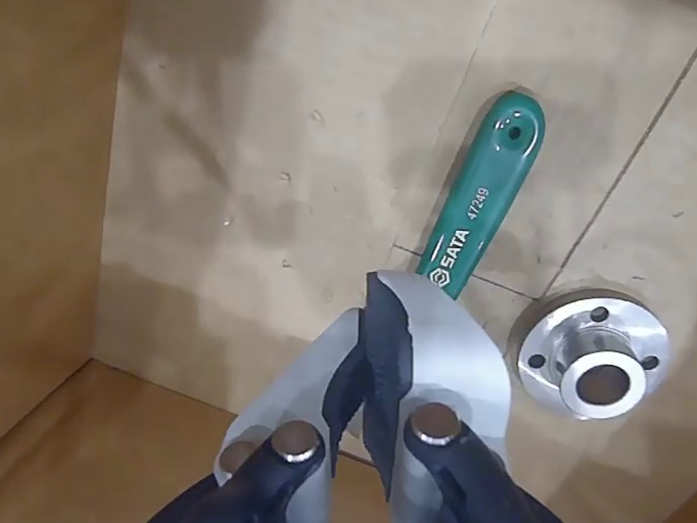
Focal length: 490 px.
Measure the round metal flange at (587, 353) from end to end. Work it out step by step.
Actual span ≈ 5.6 cm
Opposite edges: (525, 335), (664, 376)
Apparent span = √((664 - 525)² + (376 - 335)²) = 145 px
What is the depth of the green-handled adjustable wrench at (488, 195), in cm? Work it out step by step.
Actual span ≈ 2.0 cm
Opposite edges: (456, 180), (510, 205)
Apparent span = √((510 - 456)² + (205 - 180)²) = 60 px
Depth = focal length · actual span / apparent span = 490 · 2.0 / 60 = 16.3 cm
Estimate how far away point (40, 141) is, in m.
0.147
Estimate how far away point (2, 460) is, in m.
0.179
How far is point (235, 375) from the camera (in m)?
0.227
